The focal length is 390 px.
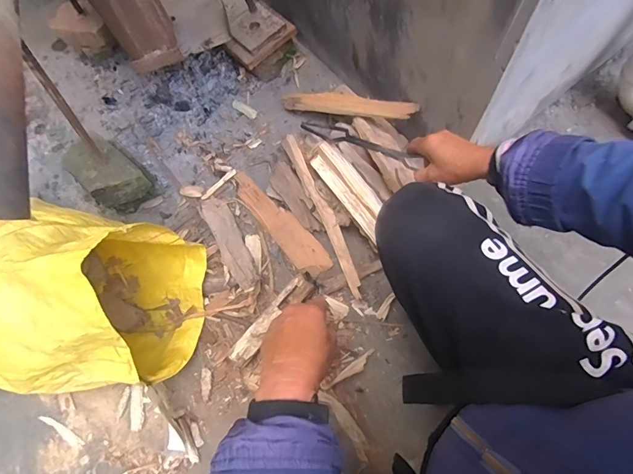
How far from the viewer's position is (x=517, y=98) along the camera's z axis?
0.621m

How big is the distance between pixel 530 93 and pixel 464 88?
0.143 m

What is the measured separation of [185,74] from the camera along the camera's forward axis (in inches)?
36.70

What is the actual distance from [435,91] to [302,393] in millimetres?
535

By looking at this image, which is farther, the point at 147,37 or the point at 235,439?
the point at 147,37

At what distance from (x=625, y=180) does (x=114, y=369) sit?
2.198 feet

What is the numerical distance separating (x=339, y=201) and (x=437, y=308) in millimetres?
384

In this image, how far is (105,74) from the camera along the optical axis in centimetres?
100.0

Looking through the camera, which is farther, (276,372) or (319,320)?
(319,320)

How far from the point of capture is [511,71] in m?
0.516

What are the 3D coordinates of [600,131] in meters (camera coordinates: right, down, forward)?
(0.609, -0.226, 0.832)

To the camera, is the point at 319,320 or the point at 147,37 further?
the point at 147,37

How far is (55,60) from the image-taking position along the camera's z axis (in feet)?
3.414

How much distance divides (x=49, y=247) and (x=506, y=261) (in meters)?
0.610

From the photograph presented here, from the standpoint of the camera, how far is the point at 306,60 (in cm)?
92.1

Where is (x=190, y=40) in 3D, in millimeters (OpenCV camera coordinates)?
(-263, -411, 821)

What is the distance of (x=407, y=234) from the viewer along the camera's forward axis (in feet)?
1.255

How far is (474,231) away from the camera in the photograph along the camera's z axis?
0.372 metres

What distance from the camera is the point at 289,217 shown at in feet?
2.588

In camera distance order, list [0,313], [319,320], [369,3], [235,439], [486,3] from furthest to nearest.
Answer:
[369,3] > [0,313] > [486,3] > [319,320] > [235,439]

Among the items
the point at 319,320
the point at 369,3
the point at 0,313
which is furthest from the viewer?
the point at 369,3

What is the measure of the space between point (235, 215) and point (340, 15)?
1.426 ft

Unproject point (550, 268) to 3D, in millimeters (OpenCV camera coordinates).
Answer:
(441, 59, 732)
